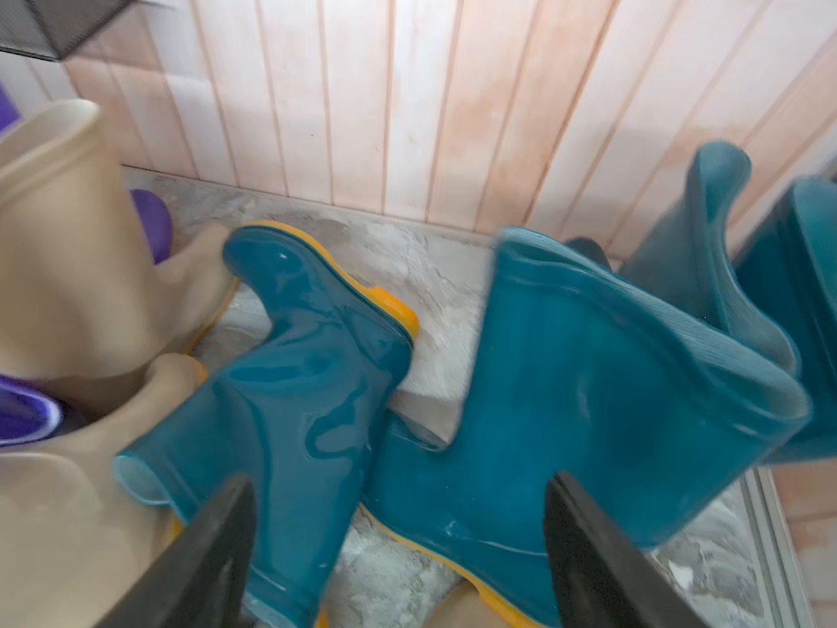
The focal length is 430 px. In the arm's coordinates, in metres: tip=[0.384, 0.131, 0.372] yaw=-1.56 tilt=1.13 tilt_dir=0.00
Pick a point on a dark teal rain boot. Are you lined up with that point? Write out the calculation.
Dark teal rain boot: pixel (283, 420)
Going straight down, the gripper lands at: (388, 589)
Offset right in the picture ≈ -0.084 m
Offset up in the picture ≈ 0.090 m
Picture right, in the arm's axes = (cos(yaw), sin(yaw)) = (cos(-1.56), sin(-1.56)) = (0.011, -1.000)
Picture up, in the arm's axes = (-sin(yaw), cos(yaw)) = (1.000, 0.011)
Move = offset right × picture right + offset up × picture up = -0.084 × (0.011, -1.000) + 0.090 × (1.000, 0.011) = (0.089, 0.085) m
Target = tip + move = (0.384, 0.131) + (0.089, 0.085) = (0.473, 0.216) m
Length of the move = √(0.089² + 0.085²) = 0.123 m
Lined up (within 0.02 m)? 0.123 ≥ 0.02, so no
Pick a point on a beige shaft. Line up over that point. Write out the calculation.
Beige shaft: pixel (13, 275)
Going straight down, the gripper lands at: (388, 589)
Offset right in the picture ≈ -0.249 m
Offset up in the picture ≈ 0.140 m
Picture right, in the arm's axes = (cos(yaw), sin(yaw)) = (cos(-1.56), sin(-1.56)) = (0.011, -1.000)
Picture up, in the arm's axes = (-sin(yaw), cos(yaw)) = (1.000, 0.011)
Move = offset right × picture right + offset up × picture up = -0.249 × (0.011, -1.000) + 0.140 × (1.000, 0.011) = (0.137, 0.251) m
Target = tip + move = (0.384, 0.131) + (0.137, 0.251) = (0.521, 0.382) m
Length of the move = √(0.137² + 0.251²) = 0.286 m
Lined up before moving (within 0.02 m)? 0.286 ≥ 0.02, so no
